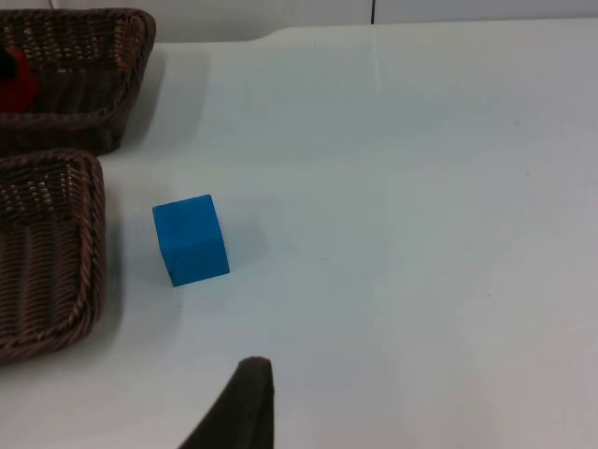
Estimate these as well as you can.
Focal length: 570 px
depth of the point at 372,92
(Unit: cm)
63.4 centimeters
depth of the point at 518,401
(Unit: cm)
39.9 centimeters
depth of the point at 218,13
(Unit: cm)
71.2 centimeters
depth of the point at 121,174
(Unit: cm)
56.3 centimeters
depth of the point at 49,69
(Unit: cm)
65.3 centimeters
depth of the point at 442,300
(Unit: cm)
45.5 centimeters
